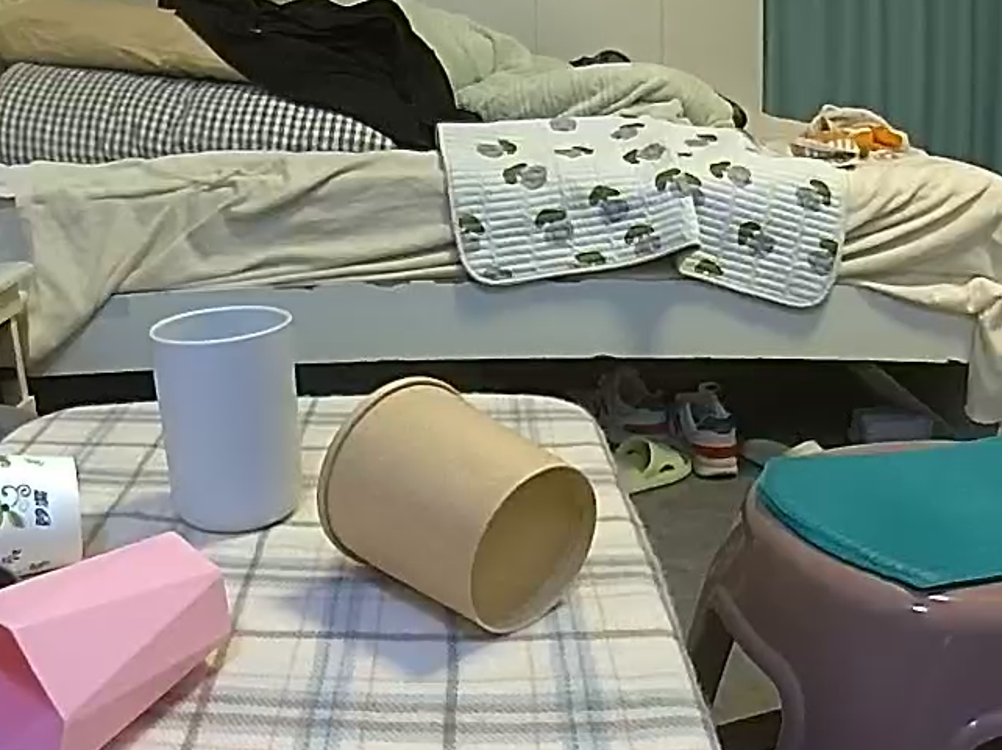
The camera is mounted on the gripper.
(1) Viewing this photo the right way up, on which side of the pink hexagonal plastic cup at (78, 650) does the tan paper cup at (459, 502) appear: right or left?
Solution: right
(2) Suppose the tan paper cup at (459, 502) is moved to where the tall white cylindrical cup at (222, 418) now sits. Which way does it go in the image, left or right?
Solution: left
